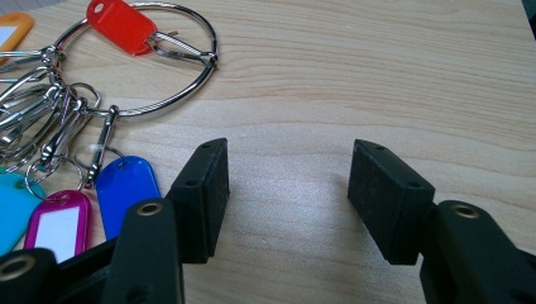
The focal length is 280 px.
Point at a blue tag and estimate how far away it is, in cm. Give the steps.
Location: (125, 181)
Edge pixels: (99, 203), (157, 186)
Size in pixels = √((157 − 99)² + (203 − 186)²) = 60 px
Physical size ≈ 2.2 cm
Depth = focal length × physical size ÷ size in pixels = 280 × 2.2 ÷ 60 = 10.3 cm
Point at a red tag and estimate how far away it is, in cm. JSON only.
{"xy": [116, 19], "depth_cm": 15.0}
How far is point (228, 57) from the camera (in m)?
0.147
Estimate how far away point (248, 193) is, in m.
0.111
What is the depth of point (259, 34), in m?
0.157
